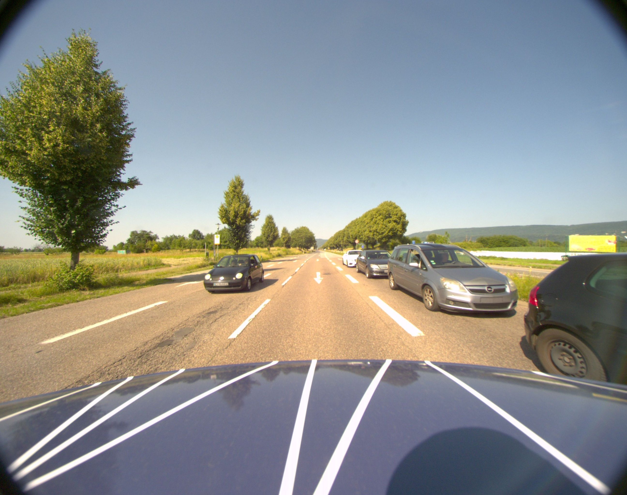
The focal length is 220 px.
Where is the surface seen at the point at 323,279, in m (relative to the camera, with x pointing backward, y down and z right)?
(-12.13, 1.60, 0.47)

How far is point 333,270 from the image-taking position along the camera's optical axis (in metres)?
16.7

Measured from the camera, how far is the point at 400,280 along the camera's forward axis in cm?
694

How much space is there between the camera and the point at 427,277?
5366 mm

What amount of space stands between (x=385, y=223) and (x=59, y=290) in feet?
217

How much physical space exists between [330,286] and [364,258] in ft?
10.9

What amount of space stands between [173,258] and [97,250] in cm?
2895

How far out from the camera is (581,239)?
68.9 feet

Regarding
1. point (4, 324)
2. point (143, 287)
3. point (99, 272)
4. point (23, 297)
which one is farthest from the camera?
point (99, 272)

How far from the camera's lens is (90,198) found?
30.5 ft

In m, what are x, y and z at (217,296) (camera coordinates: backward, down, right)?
(-8.33, 1.76, -3.69)

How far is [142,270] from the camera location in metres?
19.3

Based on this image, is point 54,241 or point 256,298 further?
point 54,241

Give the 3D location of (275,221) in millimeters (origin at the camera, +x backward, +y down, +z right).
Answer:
(-49827, -6381, -8776)

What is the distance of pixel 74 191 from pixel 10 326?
18.5 ft

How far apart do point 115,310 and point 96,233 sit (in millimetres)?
6267

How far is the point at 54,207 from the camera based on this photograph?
8650 millimetres

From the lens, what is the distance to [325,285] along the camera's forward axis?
987 cm

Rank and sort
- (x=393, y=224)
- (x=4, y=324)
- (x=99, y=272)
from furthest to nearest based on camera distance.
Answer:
(x=393, y=224)
(x=99, y=272)
(x=4, y=324)

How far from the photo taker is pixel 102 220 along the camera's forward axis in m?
9.92

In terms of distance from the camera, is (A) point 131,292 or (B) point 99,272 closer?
(A) point 131,292

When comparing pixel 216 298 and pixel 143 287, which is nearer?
pixel 216 298

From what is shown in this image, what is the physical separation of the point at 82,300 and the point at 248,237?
21.2 meters
